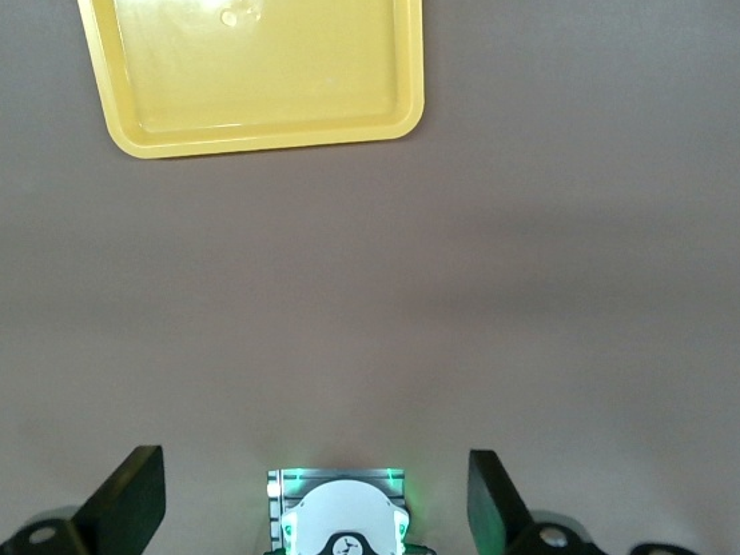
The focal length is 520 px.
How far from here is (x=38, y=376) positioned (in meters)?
0.66

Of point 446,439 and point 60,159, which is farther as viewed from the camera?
point 446,439

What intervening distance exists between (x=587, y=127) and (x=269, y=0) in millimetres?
372

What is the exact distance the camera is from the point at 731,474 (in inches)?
30.80

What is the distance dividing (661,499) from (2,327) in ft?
3.15

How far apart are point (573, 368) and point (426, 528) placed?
334mm

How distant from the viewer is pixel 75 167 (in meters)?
0.57

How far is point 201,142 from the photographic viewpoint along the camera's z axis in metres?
0.55

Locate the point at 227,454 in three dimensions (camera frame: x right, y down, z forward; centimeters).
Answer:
(-20.0, 24.9, 72.1)

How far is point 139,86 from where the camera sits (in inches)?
21.33

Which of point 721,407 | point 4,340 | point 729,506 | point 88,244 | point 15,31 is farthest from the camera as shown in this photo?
point 729,506

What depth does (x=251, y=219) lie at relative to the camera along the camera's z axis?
60.2 cm

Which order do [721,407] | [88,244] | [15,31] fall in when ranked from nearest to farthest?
[15,31] → [88,244] → [721,407]

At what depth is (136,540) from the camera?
130 millimetres

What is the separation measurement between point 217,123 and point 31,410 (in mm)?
467

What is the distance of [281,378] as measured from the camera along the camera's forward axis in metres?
0.68

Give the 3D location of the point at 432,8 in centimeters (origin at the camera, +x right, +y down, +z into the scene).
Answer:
(6.4, -27.9, 53.1)

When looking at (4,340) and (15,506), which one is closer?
(4,340)

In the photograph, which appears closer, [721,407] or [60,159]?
[60,159]

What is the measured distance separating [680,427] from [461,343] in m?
0.35

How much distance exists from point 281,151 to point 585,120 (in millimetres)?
344

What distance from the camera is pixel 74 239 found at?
59.8 cm

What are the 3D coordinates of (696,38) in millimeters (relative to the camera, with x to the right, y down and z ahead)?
(350, -258, 556)
